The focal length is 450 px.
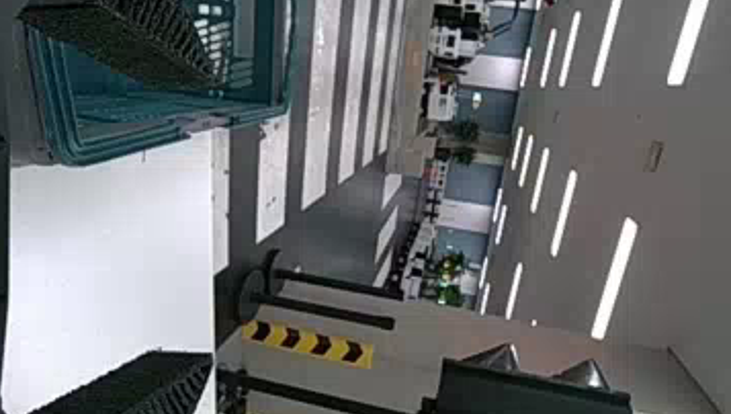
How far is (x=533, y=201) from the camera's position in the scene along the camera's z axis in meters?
8.62

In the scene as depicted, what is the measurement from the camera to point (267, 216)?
277.5 cm

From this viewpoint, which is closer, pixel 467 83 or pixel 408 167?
pixel 408 167

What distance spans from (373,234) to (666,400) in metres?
4.73

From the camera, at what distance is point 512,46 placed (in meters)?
13.55

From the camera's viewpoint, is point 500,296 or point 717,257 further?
point 500,296

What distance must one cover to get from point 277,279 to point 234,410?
84.9cm

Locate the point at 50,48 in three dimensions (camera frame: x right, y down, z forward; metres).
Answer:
(-0.144, -0.073, 0.209)

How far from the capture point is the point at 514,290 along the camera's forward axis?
8724mm

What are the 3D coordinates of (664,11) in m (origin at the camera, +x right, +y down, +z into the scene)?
(2.752, -1.804, 4.003)

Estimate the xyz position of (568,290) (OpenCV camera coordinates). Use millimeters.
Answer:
(2494, 1022, 5333)

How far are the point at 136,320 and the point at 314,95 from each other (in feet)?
9.34

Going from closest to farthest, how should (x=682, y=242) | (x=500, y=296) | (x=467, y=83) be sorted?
(x=682, y=242), (x=500, y=296), (x=467, y=83)

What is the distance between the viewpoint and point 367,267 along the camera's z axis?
672.6cm

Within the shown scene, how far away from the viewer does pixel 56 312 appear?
0.43 meters

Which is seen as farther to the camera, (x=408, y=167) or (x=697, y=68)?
(x=408, y=167)

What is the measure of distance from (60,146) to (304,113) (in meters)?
2.94

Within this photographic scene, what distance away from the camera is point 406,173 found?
684.5 centimetres

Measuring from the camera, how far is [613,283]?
3.97m

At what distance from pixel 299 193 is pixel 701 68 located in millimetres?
3061

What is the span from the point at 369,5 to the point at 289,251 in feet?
8.22

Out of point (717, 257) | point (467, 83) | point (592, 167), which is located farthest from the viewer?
point (467, 83)

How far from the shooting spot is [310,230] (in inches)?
144.16
